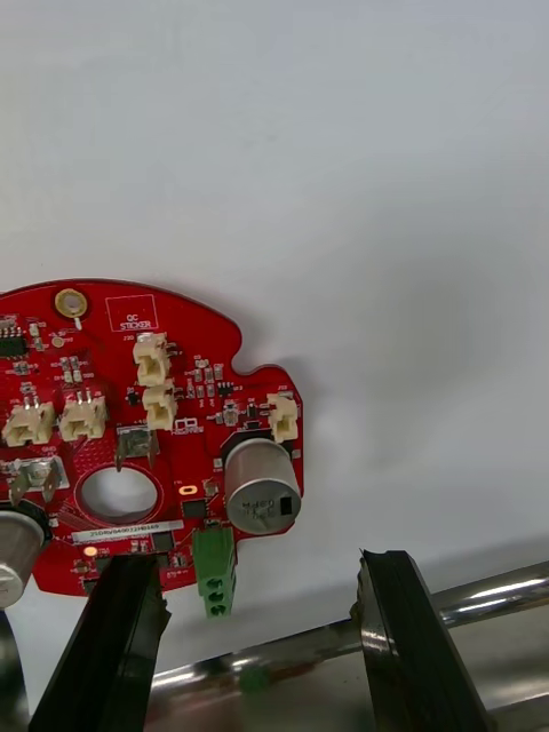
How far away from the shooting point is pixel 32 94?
9.0 cm

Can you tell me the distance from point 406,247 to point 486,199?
2.2 cm

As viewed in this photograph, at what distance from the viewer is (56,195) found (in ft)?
0.313

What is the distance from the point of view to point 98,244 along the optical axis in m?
0.099

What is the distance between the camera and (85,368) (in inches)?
3.67

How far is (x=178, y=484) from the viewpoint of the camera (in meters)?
0.110

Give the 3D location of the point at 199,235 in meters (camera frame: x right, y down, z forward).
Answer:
(-0.014, -0.027, 0.101)

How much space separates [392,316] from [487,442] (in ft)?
0.158

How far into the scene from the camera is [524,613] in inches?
5.16

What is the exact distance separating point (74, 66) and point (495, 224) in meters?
0.100

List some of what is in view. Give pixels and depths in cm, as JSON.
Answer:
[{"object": "round red circuit board", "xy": [138, 446], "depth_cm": 10.3}, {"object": "metal tray", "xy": [493, 588], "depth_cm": 13.7}]

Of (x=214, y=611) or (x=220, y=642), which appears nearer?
(x=214, y=611)

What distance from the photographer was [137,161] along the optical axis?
9.6 cm

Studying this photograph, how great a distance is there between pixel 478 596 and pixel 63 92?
0.172 metres

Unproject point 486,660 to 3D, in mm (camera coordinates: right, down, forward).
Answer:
(62, 85, 124)

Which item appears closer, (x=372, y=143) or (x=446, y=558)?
(x=372, y=143)

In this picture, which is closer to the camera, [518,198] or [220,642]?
[518,198]

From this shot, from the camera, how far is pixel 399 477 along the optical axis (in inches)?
4.93
